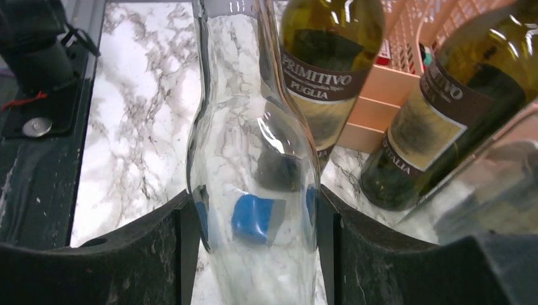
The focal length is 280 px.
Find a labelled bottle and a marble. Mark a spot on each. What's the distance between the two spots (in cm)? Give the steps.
Labelled bottle: pixel (477, 87), depth ≈ 18.4 cm
Marble: pixel (146, 86), depth ≈ 39.8 cm
Offset across the image ≈ 32.4 cm
Depth offset = 39.8 - 18.4 = 21.4 cm
Total distance = √(offset across the image² + depth offset²) = √(32.4² + 21.4²) = 38.8 cm
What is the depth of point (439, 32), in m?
0.502
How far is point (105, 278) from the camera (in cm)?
5.3
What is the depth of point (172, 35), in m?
0.484
